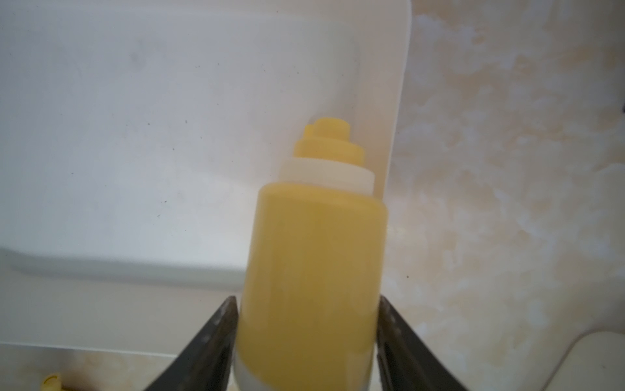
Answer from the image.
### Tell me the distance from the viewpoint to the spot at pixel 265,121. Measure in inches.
5.2 inches

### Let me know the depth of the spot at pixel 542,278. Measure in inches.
6.0 inches

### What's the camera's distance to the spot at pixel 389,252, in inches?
6.0 inches

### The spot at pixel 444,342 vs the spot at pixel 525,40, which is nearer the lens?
the spot at pixel 525,40

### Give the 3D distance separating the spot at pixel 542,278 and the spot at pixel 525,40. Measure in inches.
5.7 inches

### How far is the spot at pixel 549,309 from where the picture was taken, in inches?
6.2 inches

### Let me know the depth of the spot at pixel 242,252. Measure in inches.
6.0 inches

